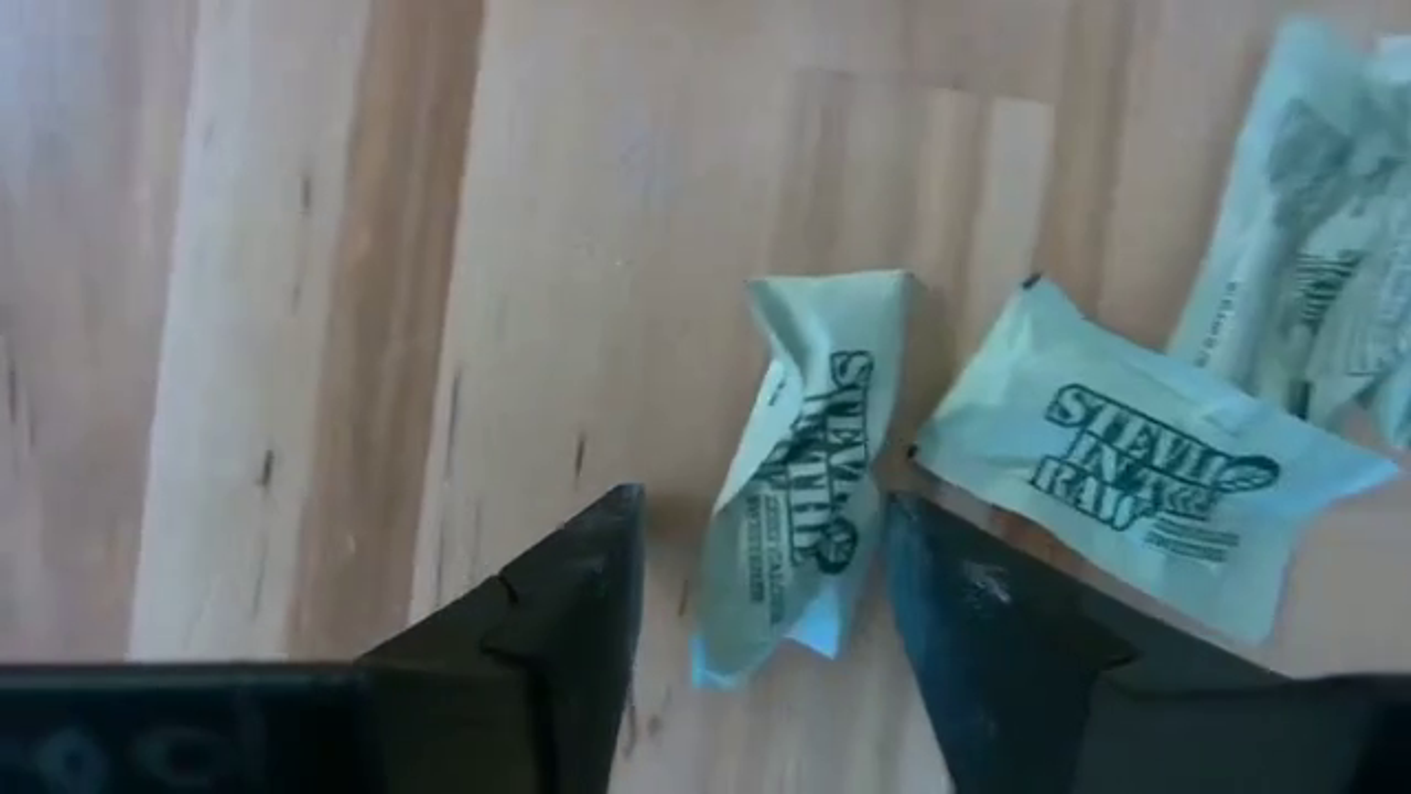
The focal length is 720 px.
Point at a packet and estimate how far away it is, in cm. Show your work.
Pixel: (796, 519)
Opposite edges: (779, 639), (825, 278)
Apparent span = √((825 - 779)² + (639 - 278)²) = 364 px
Actual span ≈ 5.3 cm
Distance = focal length · actual span / apparent span = 720 · 5.3 / 364 = 10.5 cm
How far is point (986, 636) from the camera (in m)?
0.08
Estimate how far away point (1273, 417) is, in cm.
9.8
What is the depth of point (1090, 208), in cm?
10.7
